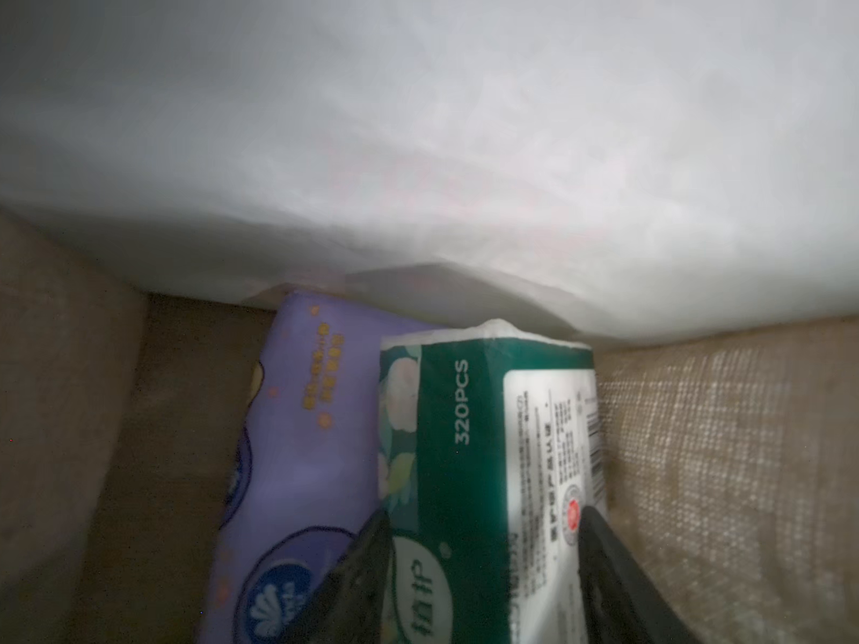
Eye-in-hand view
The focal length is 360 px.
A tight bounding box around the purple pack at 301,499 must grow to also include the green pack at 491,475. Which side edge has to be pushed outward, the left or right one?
Right
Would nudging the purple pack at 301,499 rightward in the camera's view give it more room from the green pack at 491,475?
No
